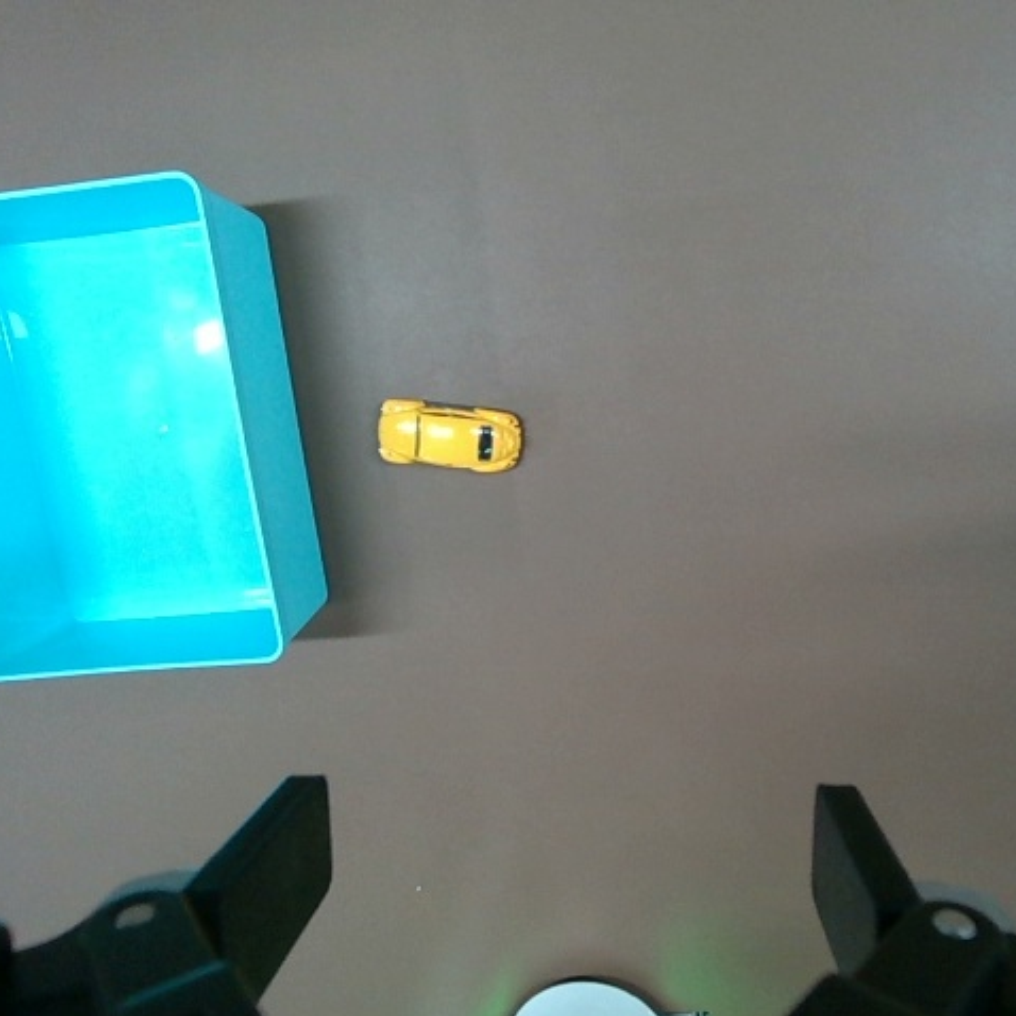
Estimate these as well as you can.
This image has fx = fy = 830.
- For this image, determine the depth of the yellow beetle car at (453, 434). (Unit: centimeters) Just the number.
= 59.6
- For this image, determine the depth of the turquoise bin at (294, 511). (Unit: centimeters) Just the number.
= 59.1
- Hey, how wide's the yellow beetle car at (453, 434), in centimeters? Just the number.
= 4.4
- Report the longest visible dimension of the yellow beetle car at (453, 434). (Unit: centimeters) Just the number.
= 10.8
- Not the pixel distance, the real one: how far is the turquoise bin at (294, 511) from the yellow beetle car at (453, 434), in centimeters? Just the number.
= 12.7
